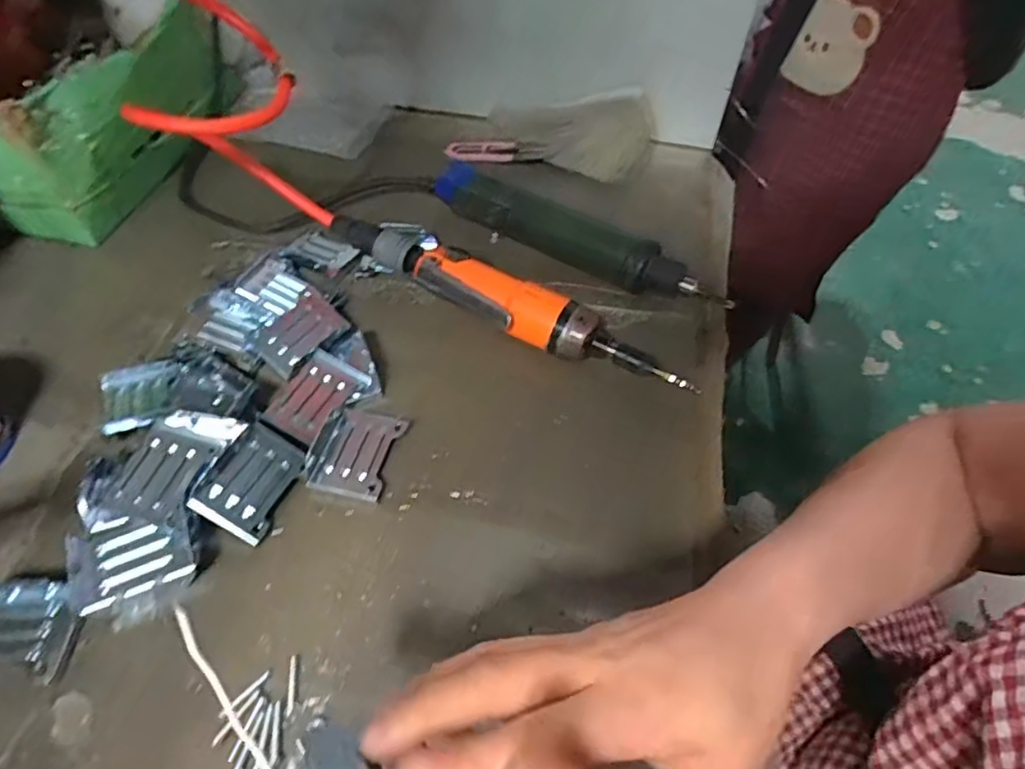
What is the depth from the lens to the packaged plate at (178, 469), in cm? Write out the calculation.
Edge pixels: (106, 500), (247, 425)
Real size parallel to the image plane ≈ 9.6 cm
Size in pixels = sqrt((247 - 106)^2 + (500 - 425)^2) = 160 px
Focal length ≈ 600 px
Depth = focal length * real size / size in pixels = 600 * 9.6 / 160 = 36.0 cm
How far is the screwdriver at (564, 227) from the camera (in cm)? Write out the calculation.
Edge pixels: (434, 180), (733, 306)
Real size parallel to the image plane ≈ 26.7 cm
Size in pixels = sqrt((733 - 434)^2 + (306 - 180)^2) = 324 px
Depth = focal length * real size / size in pixels = 600 * 26.7 / 324 = 49.4 cm
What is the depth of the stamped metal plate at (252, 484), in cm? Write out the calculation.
Edge pixels: (276, 432), (220, 527)
Real size parallel to the image plane ≈ 6.6 cm
Size in pixels = sqrt((276 - 220)^2 + (527 - 432)^2) = 110 px
Depth = focal length * real size / size in pixels = 600 * 6.6 / 110 = 36.0 cm
